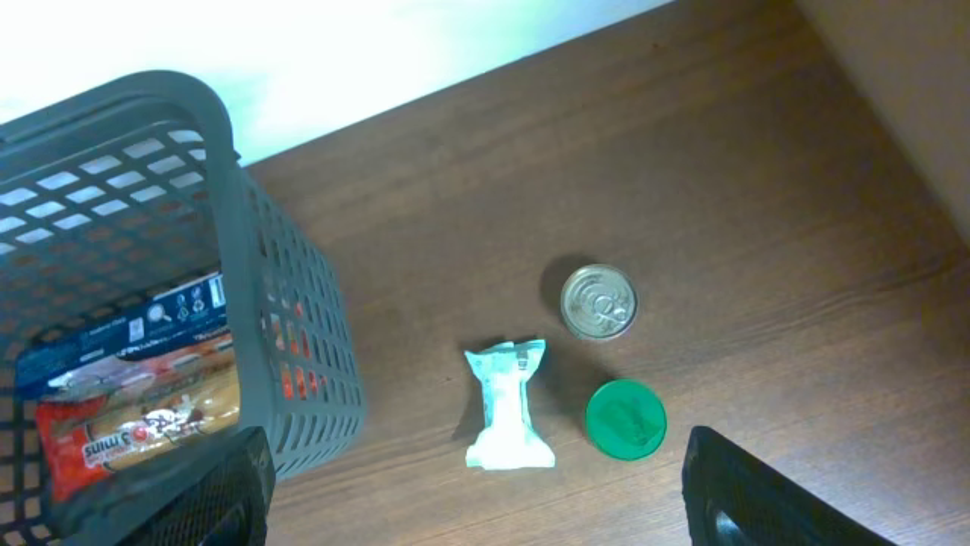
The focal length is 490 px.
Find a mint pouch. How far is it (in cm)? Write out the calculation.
Pixel: (508, 402)
Opposite edges: (505, 341), (511, 468)
Span in the image = sqrt((511 - 505)**2 + (468 - 341)**2) = 127 px
Real span ~ 12.0 cm
Distance = focal length * real span / span in the image = 490 * 12.0 / 127 = 46.3 cm
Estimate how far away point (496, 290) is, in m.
0.539
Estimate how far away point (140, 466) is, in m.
0.506
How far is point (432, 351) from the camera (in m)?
0.530
